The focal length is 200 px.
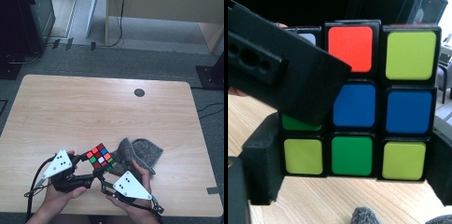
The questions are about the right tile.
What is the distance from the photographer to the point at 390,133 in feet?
0.250

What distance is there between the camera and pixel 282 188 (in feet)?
0.750

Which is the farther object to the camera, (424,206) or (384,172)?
(424,206)

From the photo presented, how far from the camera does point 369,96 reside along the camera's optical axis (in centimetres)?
7.2

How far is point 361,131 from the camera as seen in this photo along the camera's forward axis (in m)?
0.076

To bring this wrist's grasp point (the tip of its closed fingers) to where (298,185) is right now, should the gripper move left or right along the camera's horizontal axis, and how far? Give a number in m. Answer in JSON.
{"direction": "left", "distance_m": 0.055}

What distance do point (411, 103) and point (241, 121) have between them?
1.008 ft

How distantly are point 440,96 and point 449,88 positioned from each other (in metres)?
0.180

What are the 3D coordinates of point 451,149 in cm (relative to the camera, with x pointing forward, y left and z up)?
(6.8, -3.7, -1.2)

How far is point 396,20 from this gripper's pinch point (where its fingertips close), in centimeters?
134.7

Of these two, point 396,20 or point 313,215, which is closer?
point 313,215

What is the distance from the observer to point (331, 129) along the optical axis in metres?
0.076

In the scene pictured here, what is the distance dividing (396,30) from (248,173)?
6.7 centimetres

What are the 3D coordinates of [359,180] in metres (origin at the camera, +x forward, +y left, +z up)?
(0.274, -0.026, -0.092)

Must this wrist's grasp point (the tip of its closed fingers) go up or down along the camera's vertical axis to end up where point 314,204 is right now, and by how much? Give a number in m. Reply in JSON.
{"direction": "down", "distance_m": 0.096}

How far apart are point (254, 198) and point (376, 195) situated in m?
0.220

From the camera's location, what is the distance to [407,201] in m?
0.264

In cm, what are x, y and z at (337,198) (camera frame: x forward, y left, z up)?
(23.9, 0.3, -10.2)

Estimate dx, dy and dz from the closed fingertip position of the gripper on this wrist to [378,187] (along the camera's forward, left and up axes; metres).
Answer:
(0.161, -0.046, -0.094)

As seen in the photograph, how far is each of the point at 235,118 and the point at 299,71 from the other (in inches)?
12.06

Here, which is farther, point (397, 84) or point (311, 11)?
point (311, 11)

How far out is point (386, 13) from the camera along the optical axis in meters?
1.287

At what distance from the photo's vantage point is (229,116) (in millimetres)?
323

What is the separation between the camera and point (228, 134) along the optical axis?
0.284 m

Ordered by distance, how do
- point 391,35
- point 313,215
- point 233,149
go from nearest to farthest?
1. point 391,35
2. point 313,215
3. point 233,149

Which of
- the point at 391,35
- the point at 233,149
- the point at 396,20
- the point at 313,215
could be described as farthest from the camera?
the point at 396,20
